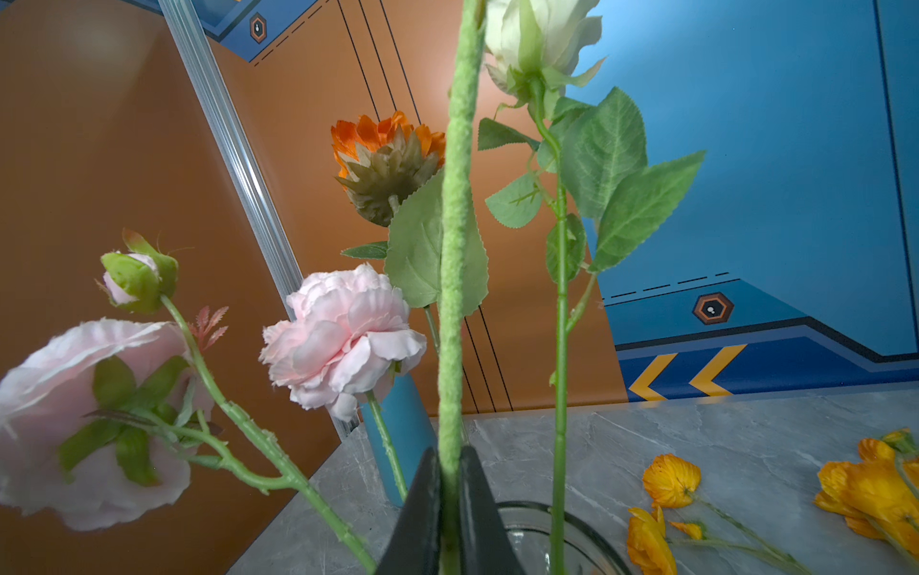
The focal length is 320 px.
Holding the gripper still, which way must the blue vase at (407, 420) be shifted, left or right as the camera sees it, to end up at the gripper?
Answer: right
If a lamp at the camera lit two equally pale objects, which would get less light, the blue vase at (407, 420) or the flower stem at (371, 398)?
Answer: the blue vase
Swiping the blue vase at (407, 420) away from the gripper: right or left, from the camera's view?
Answer: left
